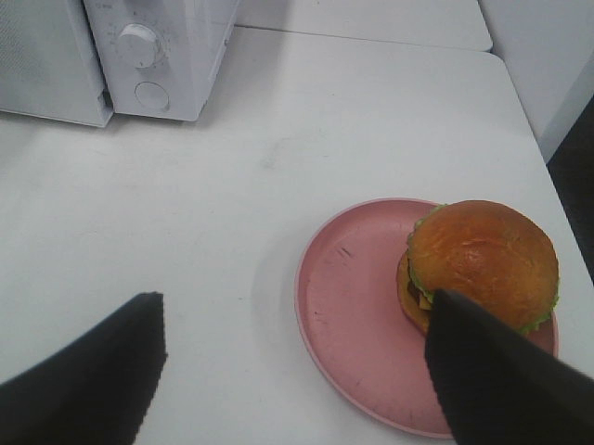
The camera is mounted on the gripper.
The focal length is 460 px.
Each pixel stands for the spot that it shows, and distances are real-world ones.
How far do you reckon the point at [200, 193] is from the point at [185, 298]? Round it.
0.12 m
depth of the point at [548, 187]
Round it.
0.51 m
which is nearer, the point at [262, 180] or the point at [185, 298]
The point at [185, 298]
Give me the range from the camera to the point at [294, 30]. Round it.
0.69 m
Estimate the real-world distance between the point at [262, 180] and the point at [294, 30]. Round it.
0.31 m
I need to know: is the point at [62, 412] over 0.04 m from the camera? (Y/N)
Y
